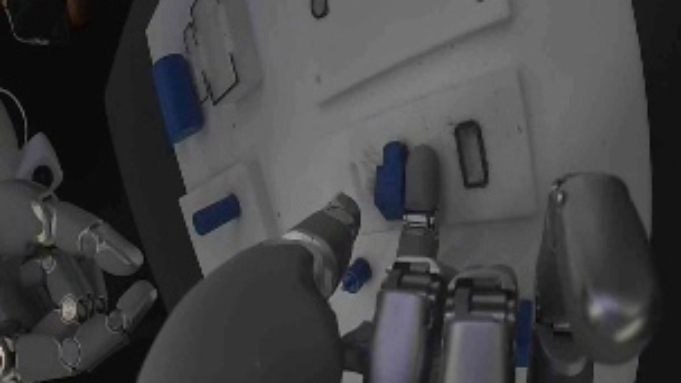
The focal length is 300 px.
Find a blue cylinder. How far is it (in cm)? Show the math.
Location: (175, 90)
Edges: (167, 57), (187, 137)
Size in the image = √((187 − 167)² + (137 − 57)²) = 82 px
Physical size ≈ 6.1 cm
Depth = focal length × physical size / size in the image = 300 × 6.1 / 82 = 22.3 cm
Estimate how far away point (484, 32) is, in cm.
11.1
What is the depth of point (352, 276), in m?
0.18
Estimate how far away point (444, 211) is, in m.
0.14
